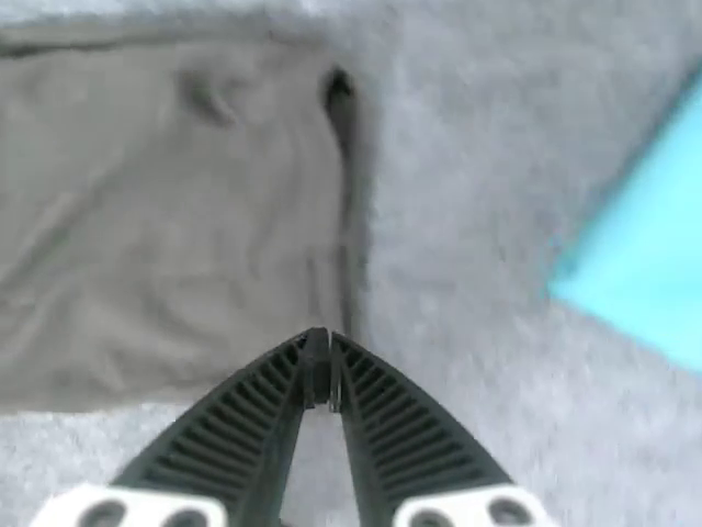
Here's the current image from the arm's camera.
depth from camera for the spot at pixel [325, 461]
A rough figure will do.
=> 10 in.
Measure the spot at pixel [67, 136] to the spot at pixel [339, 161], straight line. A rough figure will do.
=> 4 in.
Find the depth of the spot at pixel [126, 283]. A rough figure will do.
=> 9 in.
